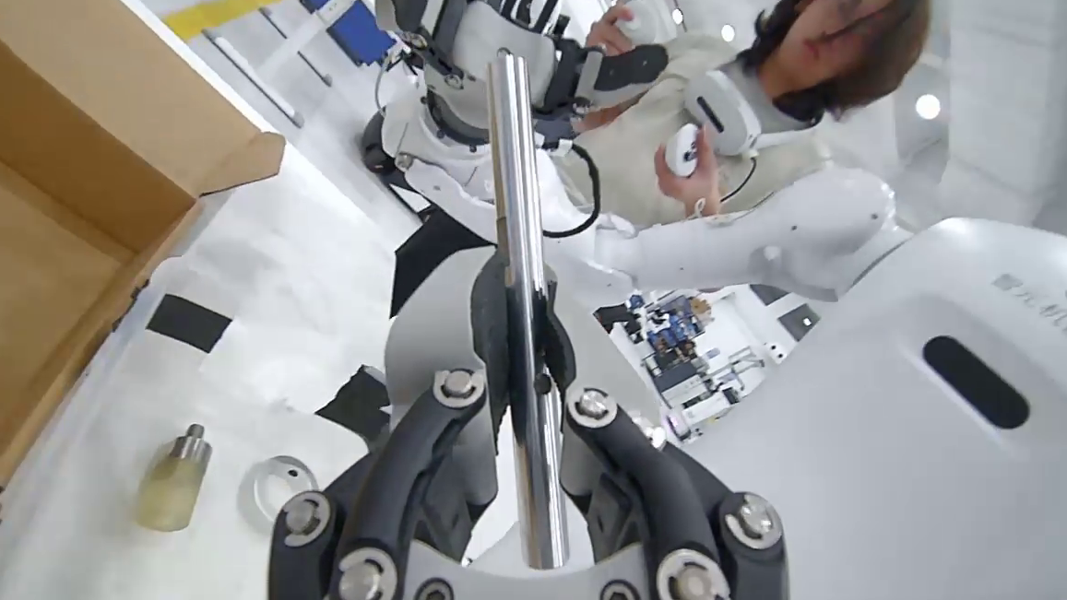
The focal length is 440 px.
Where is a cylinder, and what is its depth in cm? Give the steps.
Location: (175, 481)
Opposite edges: (156, 530), (189, 427)
Size in the image = sqrt((189 - 156)^2 + (530 - 427)^2) = 108 px
Physical size: about 5.6 cm
Distance = focal length * physical size / size in the image = 440 * 5.6 / 108 = 22.8 cm
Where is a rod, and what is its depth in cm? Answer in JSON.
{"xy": [517, 194], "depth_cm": 12.5}
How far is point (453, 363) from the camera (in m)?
0.093
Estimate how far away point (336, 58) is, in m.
2.602
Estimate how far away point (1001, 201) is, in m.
3.394
